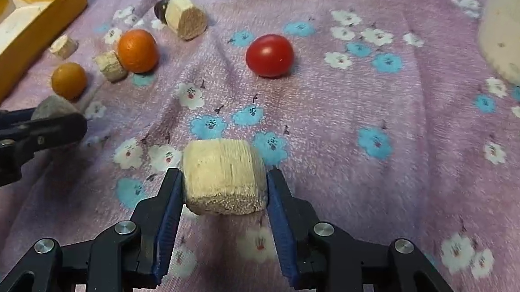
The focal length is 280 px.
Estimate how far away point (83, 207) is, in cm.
14.5
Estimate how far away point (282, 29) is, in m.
0.217
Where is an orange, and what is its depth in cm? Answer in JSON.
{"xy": [137, 52], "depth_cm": 19.3}
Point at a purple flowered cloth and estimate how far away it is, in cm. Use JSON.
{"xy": [391, 124], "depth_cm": 14.7}
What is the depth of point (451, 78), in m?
0.158
